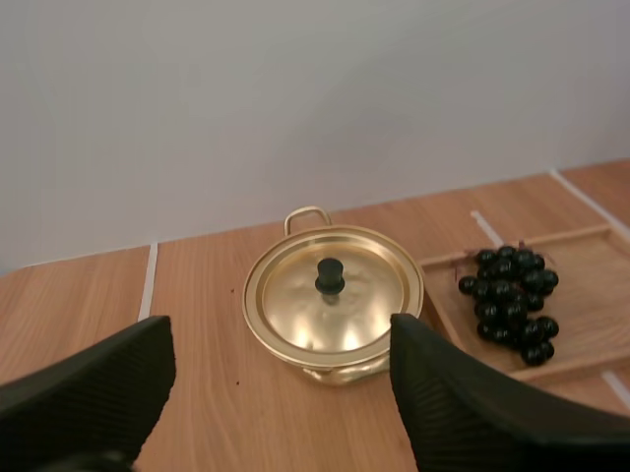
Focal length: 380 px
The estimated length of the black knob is 3.4 centimetres.
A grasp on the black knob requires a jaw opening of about 2.3 centimetres.
